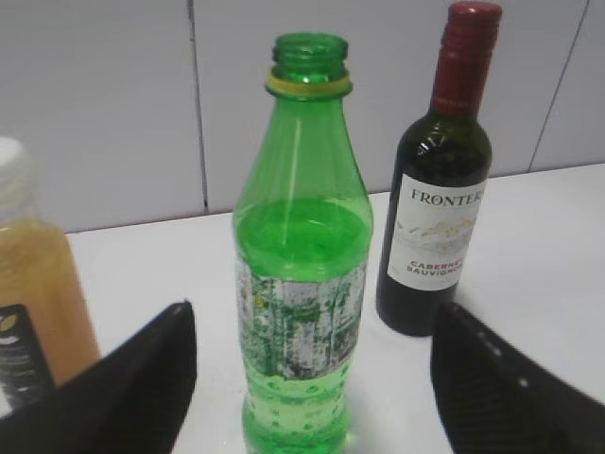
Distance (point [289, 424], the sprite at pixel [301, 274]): 0.11 meters
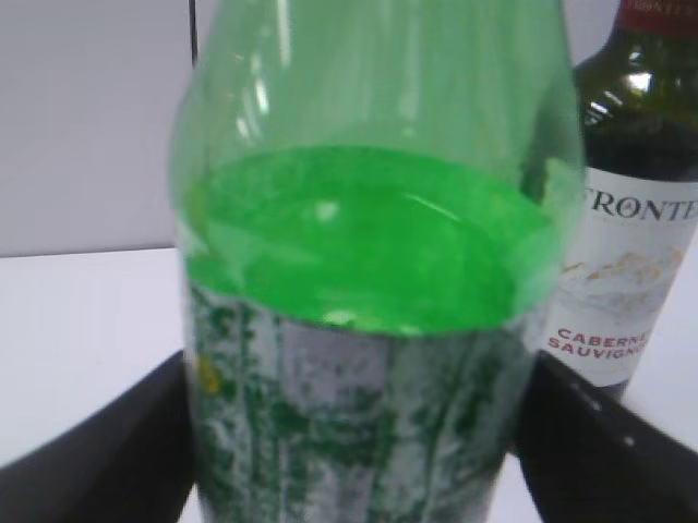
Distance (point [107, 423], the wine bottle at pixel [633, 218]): 0.16 meters
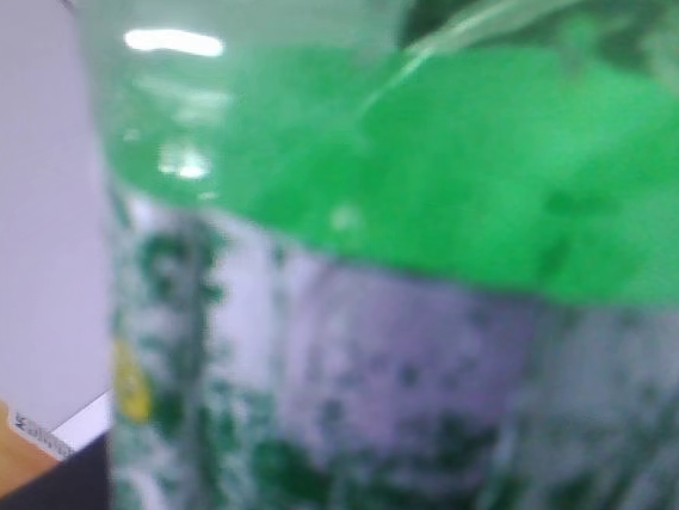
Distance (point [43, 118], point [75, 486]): 0.39 meters
